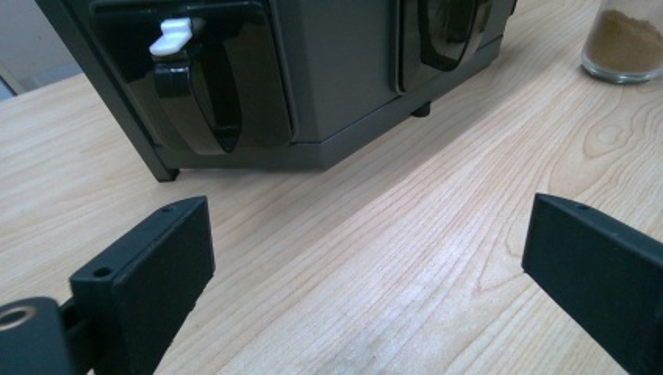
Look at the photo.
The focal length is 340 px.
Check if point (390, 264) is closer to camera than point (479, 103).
yes
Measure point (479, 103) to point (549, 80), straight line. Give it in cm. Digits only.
6.3
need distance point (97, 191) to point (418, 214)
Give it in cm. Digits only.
18.0
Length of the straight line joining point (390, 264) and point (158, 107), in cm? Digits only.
11.9
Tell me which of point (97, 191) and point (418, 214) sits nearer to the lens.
point (418, 214)
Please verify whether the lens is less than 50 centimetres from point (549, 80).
yes
